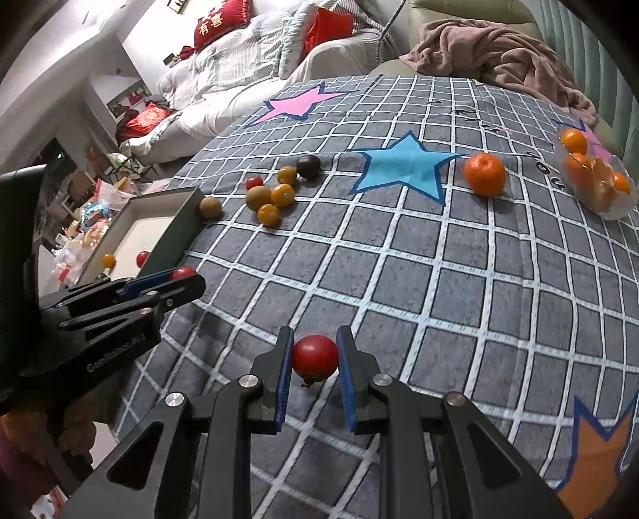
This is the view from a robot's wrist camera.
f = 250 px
camera to the orange near (484, 175) distance pls
1) 66 centimetres 2) 15 centimetres 3) 137 centimetres 4) 31 centimetres
Answer: 2
Depth reading at the point at (227, 279)?
1) 5 centimetres 2) 10 centimetres 3) 20 centimetres 4) 3 centimetres
Answer: 3
Of the point at (104, 268) and the point at (445, 336), which is a longer way from the camera?
1) the point at (445, 336) 2) the point at (104, 268)
Answer: 2
From where the camera is, is the point at (157, 244) the more distant one compared to the point at (379, 322)?
1) Yes 2) No
Answer: 1
